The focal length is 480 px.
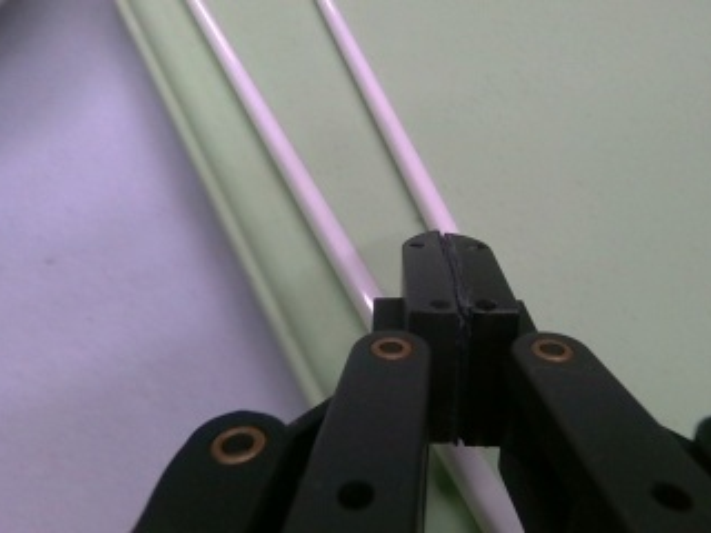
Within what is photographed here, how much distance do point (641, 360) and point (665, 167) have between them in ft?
0.218

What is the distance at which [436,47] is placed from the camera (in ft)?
0.509

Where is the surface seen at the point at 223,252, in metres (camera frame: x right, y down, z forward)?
(-0.032, -0.004, 0.120)

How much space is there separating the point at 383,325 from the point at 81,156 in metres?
0.097

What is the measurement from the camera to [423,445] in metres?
0.055

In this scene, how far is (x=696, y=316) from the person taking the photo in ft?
0.403

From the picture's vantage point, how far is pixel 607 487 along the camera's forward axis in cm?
4.6

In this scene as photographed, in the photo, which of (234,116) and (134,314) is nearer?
(134,314)

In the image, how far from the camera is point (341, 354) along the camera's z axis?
112 millimetres

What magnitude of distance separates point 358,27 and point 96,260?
10.5 cm

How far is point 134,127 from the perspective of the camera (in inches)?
5.32

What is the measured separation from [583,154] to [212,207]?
109 mm

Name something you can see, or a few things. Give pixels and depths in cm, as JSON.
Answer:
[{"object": "chopsticks", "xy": [298, 189], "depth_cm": 12.8}]

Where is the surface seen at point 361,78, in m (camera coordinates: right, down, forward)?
(0.002, -0.057, 0.147)

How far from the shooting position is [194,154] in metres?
0.132

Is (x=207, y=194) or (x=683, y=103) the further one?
(x=683, y=103)

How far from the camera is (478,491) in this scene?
8.5 centimetres

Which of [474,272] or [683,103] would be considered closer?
[474,272]
